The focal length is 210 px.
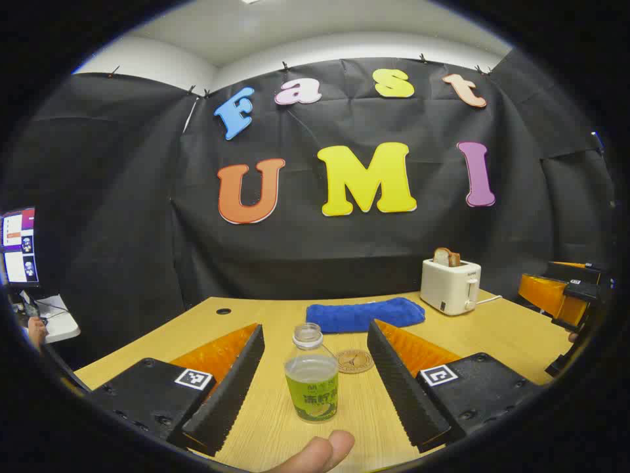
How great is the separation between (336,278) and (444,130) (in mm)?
806

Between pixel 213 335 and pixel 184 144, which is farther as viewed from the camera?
pixel 184 144

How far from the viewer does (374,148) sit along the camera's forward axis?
26.68 inches

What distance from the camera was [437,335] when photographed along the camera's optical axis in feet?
1.224

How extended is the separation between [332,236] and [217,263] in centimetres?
46.1

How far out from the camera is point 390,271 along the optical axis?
0.690m

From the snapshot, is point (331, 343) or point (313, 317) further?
point (313, 317)

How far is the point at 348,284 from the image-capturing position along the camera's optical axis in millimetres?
702

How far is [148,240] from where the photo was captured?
663mm

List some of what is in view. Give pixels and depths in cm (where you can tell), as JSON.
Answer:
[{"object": "monitor", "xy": [20, 246]}, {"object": "small clear water bottle", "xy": [311, 382]}, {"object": "white toaster", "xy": [450, 286], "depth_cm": 45.7}, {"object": "blue cloth", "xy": [365, 314], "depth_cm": 52.6}, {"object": "wooden table", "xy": [273, 420]}, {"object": "round brown coaster", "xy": [355, 360], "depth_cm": 32.5}]

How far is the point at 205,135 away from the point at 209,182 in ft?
0.981

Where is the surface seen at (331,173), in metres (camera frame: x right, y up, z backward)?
(0.055, 0.244, -0.689)

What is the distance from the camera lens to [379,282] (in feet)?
2.273

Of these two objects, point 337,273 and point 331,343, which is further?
point 337,273

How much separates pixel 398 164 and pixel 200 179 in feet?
2.617

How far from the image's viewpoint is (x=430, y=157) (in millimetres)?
651

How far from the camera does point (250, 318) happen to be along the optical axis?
0.587 metres

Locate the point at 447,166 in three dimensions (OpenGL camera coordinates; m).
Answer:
(0.495, 0.300, -0.633)
